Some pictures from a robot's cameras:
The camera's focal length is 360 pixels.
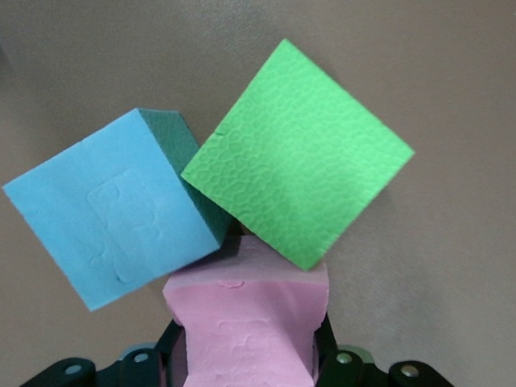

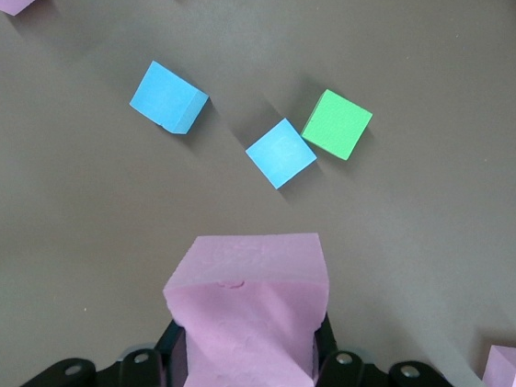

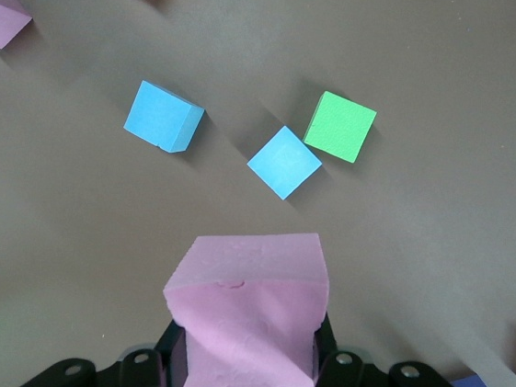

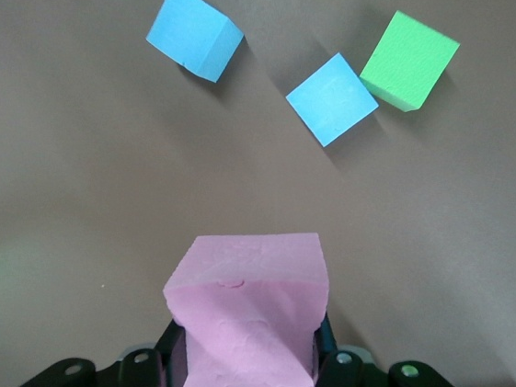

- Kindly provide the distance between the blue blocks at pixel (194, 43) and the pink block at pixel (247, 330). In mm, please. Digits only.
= 288
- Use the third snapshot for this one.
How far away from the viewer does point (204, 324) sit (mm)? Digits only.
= 133
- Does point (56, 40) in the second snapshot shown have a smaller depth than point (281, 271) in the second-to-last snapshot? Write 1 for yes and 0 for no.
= 0
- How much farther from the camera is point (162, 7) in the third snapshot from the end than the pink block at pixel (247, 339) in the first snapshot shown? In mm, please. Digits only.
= 329
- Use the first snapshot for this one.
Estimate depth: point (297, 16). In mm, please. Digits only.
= 175
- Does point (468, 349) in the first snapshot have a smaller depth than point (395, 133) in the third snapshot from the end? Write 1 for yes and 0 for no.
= 1
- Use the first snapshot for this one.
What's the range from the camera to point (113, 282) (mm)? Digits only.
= 142
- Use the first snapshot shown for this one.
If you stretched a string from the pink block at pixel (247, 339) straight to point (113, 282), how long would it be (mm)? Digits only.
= 58
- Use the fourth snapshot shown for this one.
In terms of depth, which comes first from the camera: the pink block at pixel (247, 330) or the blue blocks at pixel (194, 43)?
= pink block
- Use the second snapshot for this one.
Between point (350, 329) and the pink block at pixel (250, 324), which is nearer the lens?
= pink block at pixel (250, 324)
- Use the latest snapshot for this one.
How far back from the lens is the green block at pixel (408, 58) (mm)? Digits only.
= 301
